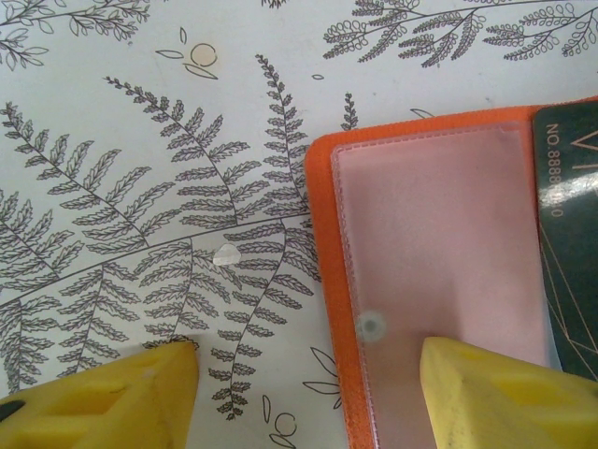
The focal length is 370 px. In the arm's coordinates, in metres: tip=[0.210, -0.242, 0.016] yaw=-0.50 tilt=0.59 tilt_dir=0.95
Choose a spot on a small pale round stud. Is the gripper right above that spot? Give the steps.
Small pale round stud: at (371, 325)
Spot straight below the gripper: (307, 355)
Offset right in the picture ≈ 0.017 m
Offset up in the picture ≈ 0.007 m
Picture right, in the arm's axes = (cos(yaw), sin(yaw)) = (cos(-0.50), sin(-0.50)) = (0.878, -0.479)
Picture up, in the arm's axes = (-sin(yaw), cos(yaw)) = (0.479, 0.878)
Move = offset right × picture right + offset up × picture up = 0.017 × (0.878, -0.479) + 0.007 × (0.479, 0.878) = (0.018, -0.002) m
Goal = tip + move = (0.210, -0.242) + (0.018, -0.002) = (0.228, -0.244) m
Distance to move = √(0.018² + (-0.002)²) = 0.018 m
Lined up (within 0.02 m)? 0.018 < 0.02, so yes
